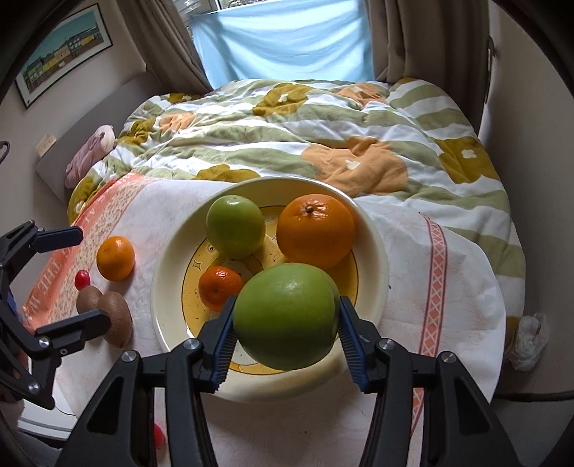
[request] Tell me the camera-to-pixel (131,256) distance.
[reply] 22.0 cm
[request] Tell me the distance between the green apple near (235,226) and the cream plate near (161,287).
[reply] 9.0 cm
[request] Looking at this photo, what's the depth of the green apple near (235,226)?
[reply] 16.8 cm
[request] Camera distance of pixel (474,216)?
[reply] 32.2 cm
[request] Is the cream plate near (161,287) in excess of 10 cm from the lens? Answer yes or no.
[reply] yes
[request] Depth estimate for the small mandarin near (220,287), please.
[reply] 15.4 cm
